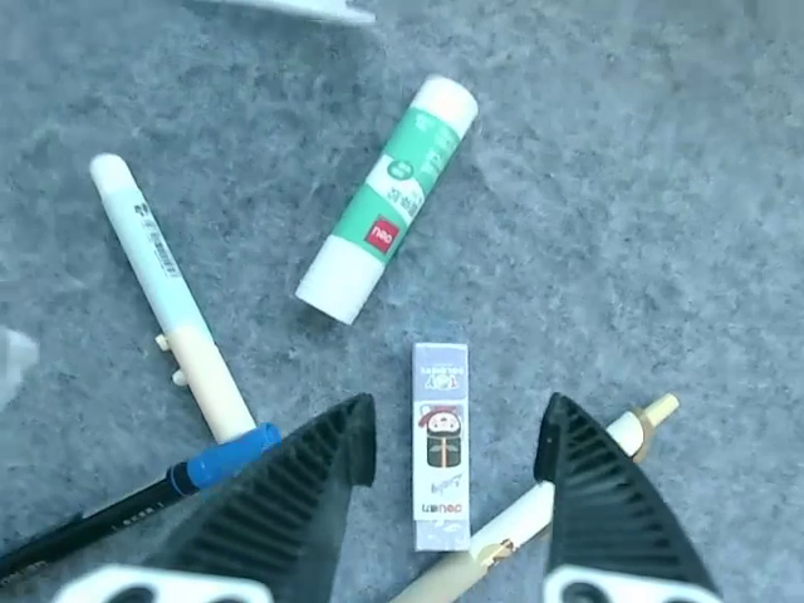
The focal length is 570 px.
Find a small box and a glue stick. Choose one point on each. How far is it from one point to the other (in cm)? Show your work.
Small box: at (440, 363), depth ~ 16.6 cm
Glue stick: at (353, 258), depth ~ 16.6 cm
Offset in the image plane ~ 4.0 cm
Depth offset = 16.6 - 16.6 = 0.0 cm
Total distance = sqrt(offset in the image plane**2 + depth offset**2) = sqrt(4.0**2 + 0.0**2) = 4.0 cm
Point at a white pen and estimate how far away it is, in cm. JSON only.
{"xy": [185, 336], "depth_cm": 17.1}
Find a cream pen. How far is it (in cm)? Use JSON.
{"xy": [459, 570], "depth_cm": 16.5}
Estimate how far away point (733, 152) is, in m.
0.189
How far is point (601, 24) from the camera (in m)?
0.194
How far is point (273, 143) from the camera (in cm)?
18.8
